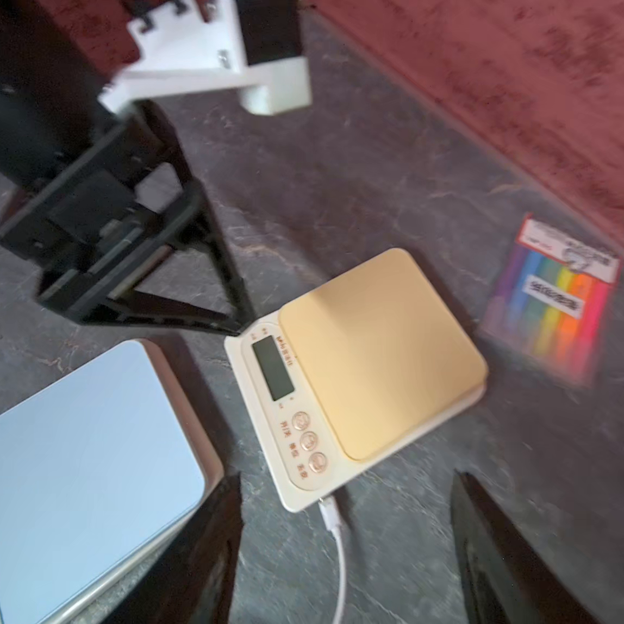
By how much should the gripper move forward to bring its tips level with the blue-topped scale at [75, 462] (metres)? Answer in a sentence.

Counting only the direction the gripper points, the blue-topped scale at [75, 462] is ahead of the jaw tips by 0.106 meters.

Which direction and how far sideways to align the fingertips with the gold-topped scale at [379, 355] (metres)? Answer in a sentence.

The left/right gap between the gripper fingers and the gold-topped scale at [379, 355] measures 0.028 meters right.

Give me the fingertip distance to the coloured sticky-note pack at [555, 305]. In metres, please. Answer in a sentence.

The gap from the gripper tips to the coloured sticky-note pack at [555, 305] is around 0.296 meters.

does the gripper need to shift left to line up with the blue-topped scale at [75, 462]
(yes/no)

yes

